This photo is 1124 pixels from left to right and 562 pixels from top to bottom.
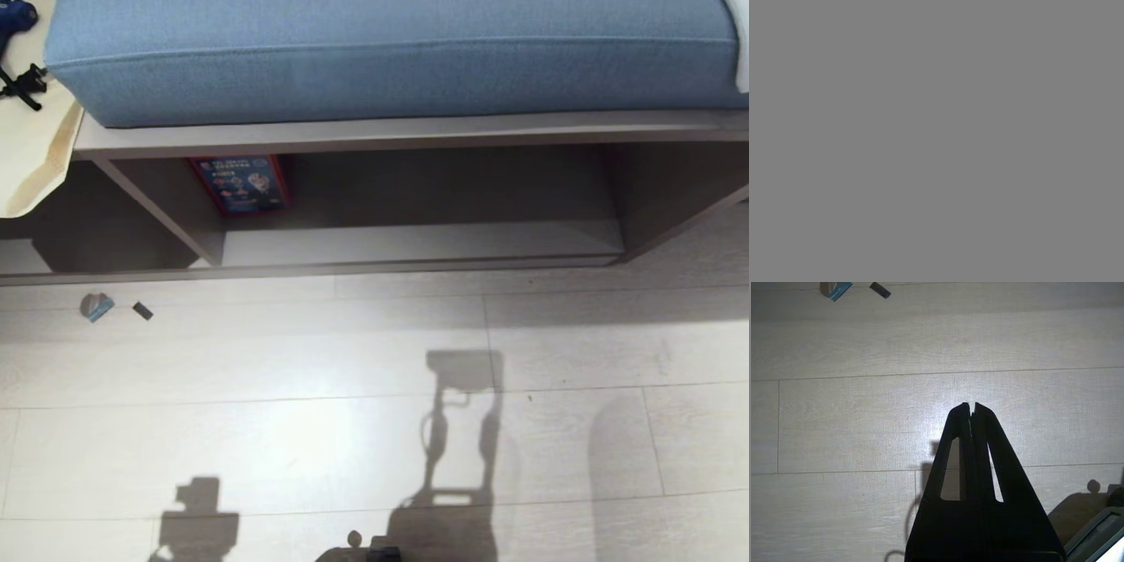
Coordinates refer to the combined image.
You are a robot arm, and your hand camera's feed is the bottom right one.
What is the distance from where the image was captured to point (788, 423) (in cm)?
62.3

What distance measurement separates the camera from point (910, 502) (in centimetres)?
59.3

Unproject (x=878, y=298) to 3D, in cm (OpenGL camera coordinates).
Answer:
(-12.8, 26.6, -63.8)

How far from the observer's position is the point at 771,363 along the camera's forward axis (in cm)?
63.8

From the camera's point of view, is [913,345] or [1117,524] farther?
[913,345]

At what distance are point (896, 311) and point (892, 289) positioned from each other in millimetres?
51

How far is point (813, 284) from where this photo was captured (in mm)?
649

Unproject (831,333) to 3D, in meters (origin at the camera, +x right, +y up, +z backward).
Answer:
(-0.227, 0.191, -0.636)

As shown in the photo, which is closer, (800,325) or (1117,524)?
(1117,524)

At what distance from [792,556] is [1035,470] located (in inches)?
20.72

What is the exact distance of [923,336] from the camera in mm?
625

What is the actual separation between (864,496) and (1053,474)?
386 millimetres

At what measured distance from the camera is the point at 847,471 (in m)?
0.606

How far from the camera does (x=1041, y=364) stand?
607 millimetres

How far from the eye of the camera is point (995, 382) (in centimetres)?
60.9

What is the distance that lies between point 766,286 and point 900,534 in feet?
2.006
